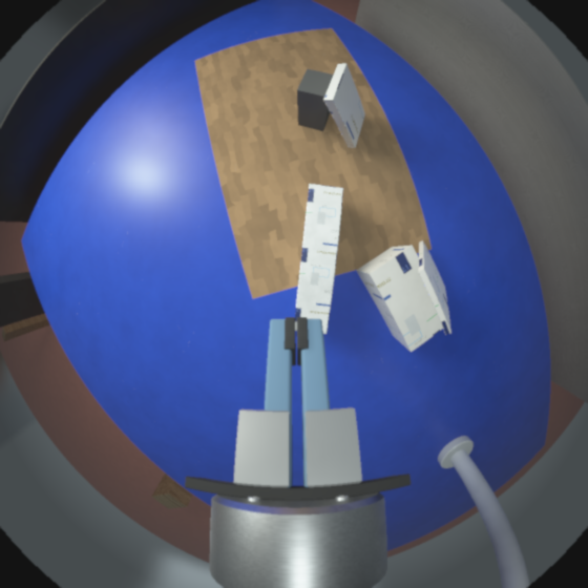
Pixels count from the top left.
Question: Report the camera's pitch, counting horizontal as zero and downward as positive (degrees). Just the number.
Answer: 81

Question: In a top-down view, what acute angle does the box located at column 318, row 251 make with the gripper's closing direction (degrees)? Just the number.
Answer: 83

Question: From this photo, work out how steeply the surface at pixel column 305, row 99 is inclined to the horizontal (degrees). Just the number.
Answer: 90

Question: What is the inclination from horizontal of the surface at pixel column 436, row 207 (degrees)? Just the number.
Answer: 0

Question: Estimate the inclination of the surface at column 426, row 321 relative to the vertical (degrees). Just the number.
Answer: 90

